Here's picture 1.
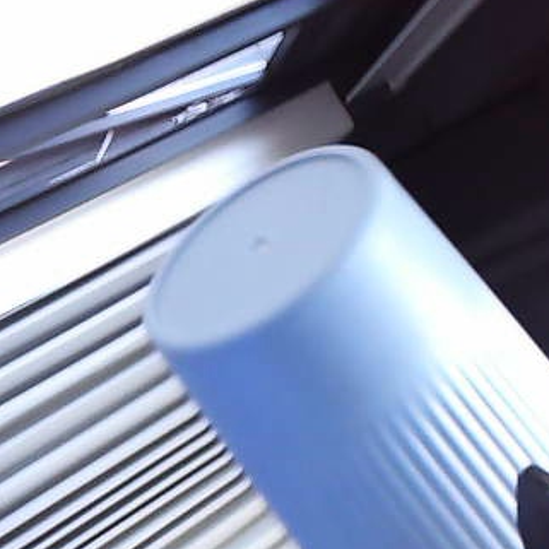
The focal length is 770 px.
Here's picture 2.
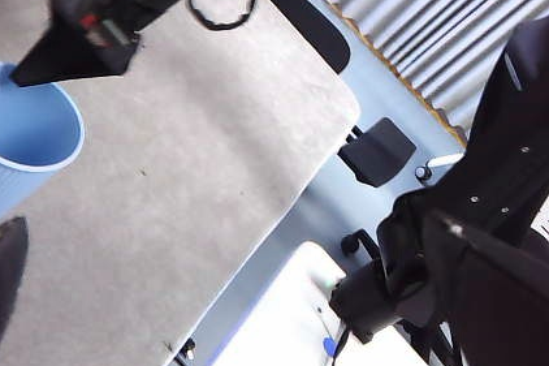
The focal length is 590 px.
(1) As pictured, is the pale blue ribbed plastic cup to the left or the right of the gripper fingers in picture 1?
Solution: right
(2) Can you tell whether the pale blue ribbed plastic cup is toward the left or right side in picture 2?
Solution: left
